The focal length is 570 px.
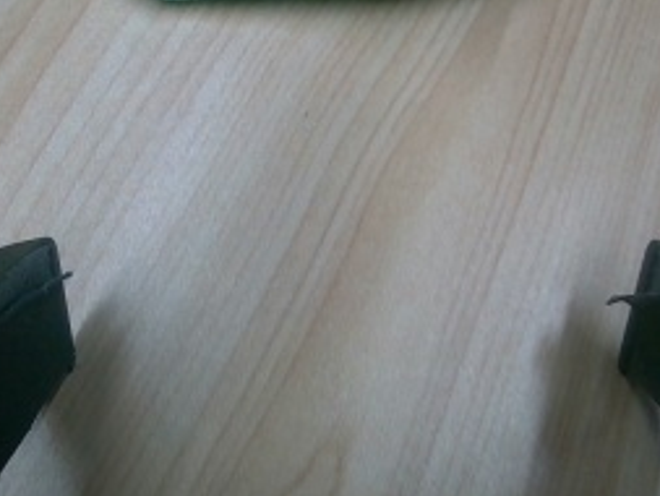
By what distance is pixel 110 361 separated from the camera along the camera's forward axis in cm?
9.3

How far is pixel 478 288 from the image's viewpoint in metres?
0.102

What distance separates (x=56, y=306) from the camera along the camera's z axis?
0.079 metres

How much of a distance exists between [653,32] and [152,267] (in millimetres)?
116

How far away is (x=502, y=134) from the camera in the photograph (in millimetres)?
115

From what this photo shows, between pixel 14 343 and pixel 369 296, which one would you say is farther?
pixel 369 296

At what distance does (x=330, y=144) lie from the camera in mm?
111

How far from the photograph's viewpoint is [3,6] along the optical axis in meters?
0.121

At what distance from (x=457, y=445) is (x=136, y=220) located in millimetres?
68

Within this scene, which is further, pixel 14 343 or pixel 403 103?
pixel 403 103

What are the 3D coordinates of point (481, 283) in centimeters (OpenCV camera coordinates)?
(2.7, 0.6, 10.2)

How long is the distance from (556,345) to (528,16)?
0.237ft

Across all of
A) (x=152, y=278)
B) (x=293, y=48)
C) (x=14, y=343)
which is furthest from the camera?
(x=293, y=48)

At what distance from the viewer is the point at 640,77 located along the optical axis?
12.2 centimetres

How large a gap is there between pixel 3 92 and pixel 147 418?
73 mm

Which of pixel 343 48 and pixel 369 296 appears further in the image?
pixel 343 48

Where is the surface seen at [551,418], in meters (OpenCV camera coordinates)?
(0.037, 0.028, 0.094)

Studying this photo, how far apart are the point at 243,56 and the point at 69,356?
0.069m

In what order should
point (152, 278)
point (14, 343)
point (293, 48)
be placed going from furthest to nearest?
1. point (293, 48)
2. point (152, 278)
3. point (14, 343)

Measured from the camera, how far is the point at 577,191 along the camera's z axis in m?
0.111

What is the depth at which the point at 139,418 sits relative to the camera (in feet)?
0.295

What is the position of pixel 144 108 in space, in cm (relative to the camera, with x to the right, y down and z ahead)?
(-3.7, -2.8, 11.3)
